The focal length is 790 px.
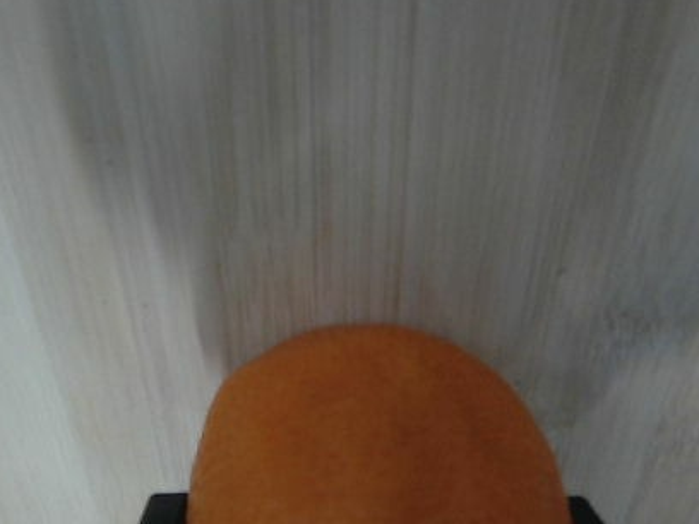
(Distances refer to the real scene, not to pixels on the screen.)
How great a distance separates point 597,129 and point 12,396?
0.129m

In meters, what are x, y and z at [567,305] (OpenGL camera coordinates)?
(0.042, -0.008, -0.155)

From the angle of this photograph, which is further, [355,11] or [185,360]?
[185,360]

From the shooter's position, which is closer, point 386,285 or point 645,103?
point 645,103

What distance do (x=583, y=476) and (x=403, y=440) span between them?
0.087 meters

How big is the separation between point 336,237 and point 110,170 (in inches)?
1.64

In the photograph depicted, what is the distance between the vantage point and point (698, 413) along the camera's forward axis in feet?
0.575

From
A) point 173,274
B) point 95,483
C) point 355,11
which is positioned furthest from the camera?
point 95,483

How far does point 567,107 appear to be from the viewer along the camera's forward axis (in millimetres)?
130

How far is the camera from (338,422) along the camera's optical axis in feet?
0.398

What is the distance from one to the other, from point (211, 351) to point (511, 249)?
0.207 ft

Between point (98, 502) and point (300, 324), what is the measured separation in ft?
0.256

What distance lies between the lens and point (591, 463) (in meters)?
0.185

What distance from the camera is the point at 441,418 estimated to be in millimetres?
124

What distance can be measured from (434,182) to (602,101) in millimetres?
29

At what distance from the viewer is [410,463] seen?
0.376 feet

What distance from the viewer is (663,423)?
0.581 ft

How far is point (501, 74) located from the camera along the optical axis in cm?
12.6

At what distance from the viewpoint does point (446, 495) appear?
0.112 m

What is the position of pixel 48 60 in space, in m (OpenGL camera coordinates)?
(-0.047, 0.032, -0.122)

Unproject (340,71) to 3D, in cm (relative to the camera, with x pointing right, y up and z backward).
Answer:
(-0.2, 3.0, -12.5)

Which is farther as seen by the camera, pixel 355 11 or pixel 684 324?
pixel 684 324

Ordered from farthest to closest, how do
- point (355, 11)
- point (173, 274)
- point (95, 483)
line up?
1. point (95, 483)
2. point (173, 274)
3. point (355, 11)
